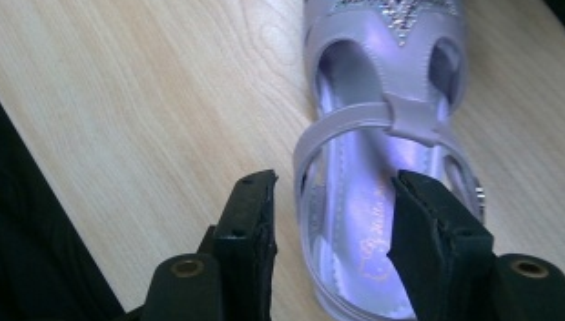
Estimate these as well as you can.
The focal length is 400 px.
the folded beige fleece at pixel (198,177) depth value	no folded beige fleece visible
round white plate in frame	no
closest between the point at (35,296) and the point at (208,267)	the point at (208,267)
